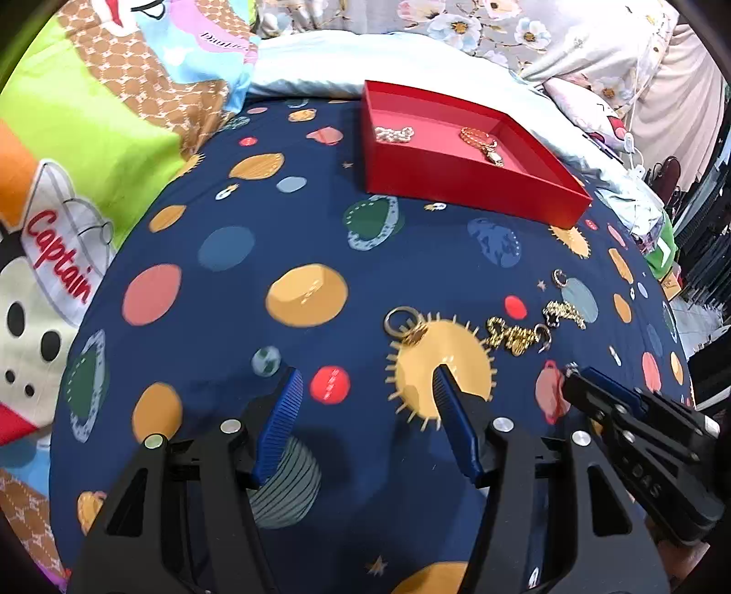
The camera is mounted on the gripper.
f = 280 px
The z-distance from the camera to pixel (x=451, y=387) is four inches.
The segment joining pixel (x=341, y=207) and pixel (x=449, y=362) has a length of six inches.
The estimated depth of pixel (x=525, y=159) from the camera is thirteen inches.
The z-distance from the camera to pixel (x=389, y=259) is seven inches.
The camera sees pixel (x=259, y=415) at a depth of three inches.
Between pixel (x=341, y=207) and pixel (x=449, y=362), the nearer to the camera turns out to be pixel (x=449, y=362).
The distance separating pixel (x=389, y=259) and pixel (x=525, y=159) is roughly twelve inches.
